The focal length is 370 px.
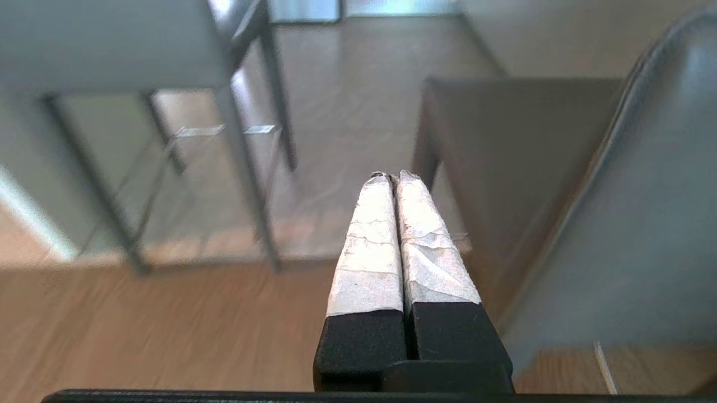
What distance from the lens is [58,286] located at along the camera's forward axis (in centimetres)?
97.6

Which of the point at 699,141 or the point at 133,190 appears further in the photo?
the point at 133,190

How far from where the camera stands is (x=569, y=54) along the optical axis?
3.898ft

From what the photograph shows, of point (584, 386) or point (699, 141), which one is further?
point (584, 386)

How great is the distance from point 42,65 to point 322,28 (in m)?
1.938

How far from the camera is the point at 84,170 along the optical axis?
0.742 metres

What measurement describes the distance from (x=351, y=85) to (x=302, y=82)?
24.6 centimetres

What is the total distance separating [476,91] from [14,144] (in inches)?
40.98

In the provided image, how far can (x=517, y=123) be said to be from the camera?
0.497 metres

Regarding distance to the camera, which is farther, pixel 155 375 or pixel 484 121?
pixel 155 375

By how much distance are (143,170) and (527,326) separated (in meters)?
1.399

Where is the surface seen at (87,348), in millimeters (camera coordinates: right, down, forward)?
(-657, 343, 863)

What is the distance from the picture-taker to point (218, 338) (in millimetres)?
889

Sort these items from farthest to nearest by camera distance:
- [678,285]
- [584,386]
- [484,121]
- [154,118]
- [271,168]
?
1. [271,168]
2. [154,118]
3. [584,386]
4. [484,121]
5. [678,285]

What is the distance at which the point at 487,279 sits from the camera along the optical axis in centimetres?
34.5

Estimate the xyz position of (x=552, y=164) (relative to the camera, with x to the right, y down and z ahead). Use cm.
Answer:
(22.7, -5.0, 43.1)

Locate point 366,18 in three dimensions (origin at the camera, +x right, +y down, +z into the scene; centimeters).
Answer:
(3.8, -124.5, 239.5)

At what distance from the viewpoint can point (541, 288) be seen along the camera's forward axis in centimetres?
25.5

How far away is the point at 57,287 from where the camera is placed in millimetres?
971

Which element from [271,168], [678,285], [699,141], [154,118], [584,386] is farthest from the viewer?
[271,168]

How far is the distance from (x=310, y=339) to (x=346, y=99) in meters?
1.137

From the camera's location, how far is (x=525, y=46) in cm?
147.6

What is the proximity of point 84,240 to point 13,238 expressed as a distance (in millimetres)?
235
